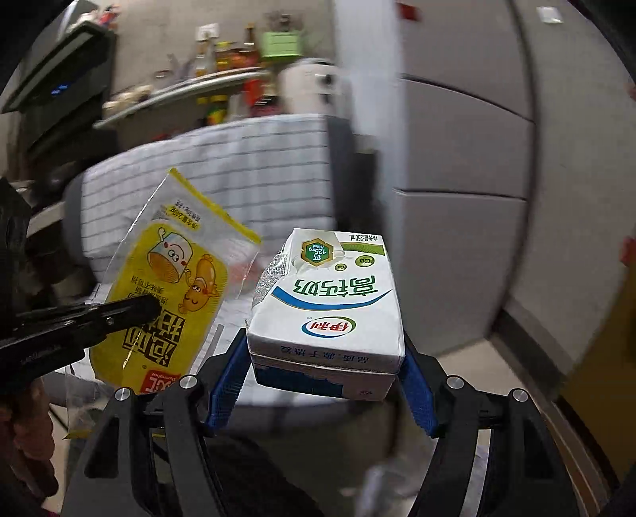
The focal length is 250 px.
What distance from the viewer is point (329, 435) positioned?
43.5cm

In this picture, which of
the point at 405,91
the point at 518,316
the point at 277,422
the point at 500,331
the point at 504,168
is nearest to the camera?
the point at 277,422

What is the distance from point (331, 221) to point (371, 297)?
0.420 metres

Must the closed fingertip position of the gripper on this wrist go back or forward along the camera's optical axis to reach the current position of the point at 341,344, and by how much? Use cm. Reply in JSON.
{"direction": "back", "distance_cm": 3.5}

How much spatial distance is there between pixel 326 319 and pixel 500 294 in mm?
937

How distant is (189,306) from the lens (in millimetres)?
157

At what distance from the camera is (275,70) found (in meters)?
0.613

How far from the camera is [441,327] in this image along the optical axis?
74.2 centimetres

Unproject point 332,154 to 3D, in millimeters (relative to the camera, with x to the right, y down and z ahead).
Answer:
(25, -250, 486)

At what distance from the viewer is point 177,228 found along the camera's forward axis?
15.2 cm

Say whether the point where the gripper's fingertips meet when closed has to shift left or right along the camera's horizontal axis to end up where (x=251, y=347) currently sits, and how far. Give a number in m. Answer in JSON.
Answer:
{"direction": "left", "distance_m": 0.031}

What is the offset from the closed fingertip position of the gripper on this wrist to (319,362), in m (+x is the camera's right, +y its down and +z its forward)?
(-0.002, 0.002, -0.032)

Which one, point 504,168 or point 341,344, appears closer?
point 341,344

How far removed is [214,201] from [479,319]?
95.1 centimetres

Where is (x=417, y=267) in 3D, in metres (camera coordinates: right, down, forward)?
(0.252, -0.010, 0.601)

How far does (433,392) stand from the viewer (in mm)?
70

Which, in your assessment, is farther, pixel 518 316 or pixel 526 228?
pixel 518 316

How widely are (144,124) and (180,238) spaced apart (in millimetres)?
1058

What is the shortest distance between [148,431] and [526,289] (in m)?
1.047

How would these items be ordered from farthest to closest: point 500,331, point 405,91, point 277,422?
point 500,331 > point 405,91 > point 277,422

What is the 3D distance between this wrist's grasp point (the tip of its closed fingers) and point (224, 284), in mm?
94

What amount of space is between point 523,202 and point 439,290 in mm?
426

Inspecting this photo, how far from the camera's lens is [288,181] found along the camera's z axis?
0.494 meters

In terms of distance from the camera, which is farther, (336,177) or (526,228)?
(526,228)

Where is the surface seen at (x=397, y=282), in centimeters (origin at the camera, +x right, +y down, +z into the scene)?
(19.8, 3.1, 61.2)

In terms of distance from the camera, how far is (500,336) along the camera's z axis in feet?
2.701

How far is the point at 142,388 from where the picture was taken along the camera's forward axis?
0.126 meters
